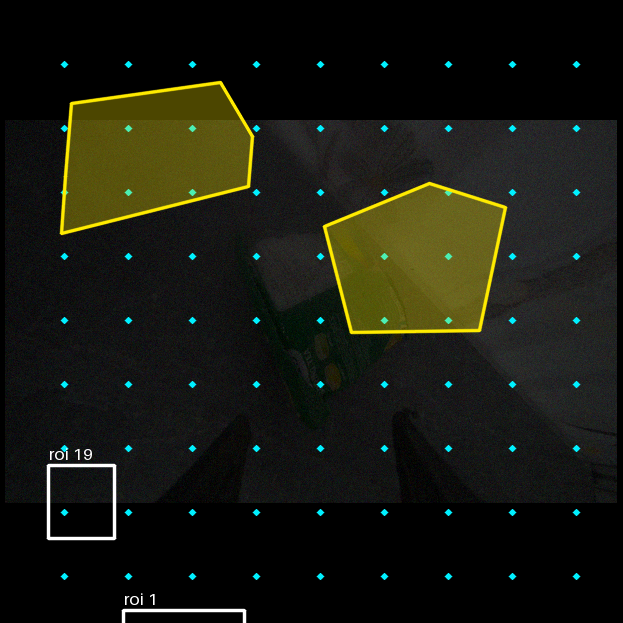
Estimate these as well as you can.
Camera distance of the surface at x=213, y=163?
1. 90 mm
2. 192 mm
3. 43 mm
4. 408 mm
2

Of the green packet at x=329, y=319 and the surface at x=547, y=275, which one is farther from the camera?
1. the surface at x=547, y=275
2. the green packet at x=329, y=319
1

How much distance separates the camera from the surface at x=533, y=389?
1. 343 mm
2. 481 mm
1

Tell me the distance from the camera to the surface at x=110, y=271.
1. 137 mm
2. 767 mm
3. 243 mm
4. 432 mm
1

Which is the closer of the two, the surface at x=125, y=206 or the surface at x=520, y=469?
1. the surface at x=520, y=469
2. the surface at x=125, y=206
2

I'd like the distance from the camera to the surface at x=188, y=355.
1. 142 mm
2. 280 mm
1

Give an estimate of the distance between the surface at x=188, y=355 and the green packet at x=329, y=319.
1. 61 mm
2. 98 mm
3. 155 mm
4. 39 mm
2

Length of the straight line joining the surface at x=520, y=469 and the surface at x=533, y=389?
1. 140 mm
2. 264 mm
1

